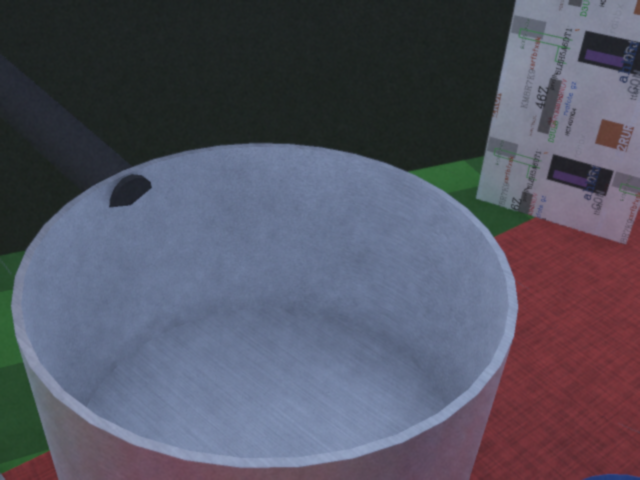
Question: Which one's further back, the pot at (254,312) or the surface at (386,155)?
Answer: The surface at (386,155)

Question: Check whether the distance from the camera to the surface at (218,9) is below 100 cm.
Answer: Yep

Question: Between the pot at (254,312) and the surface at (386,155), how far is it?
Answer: 58.0 cm

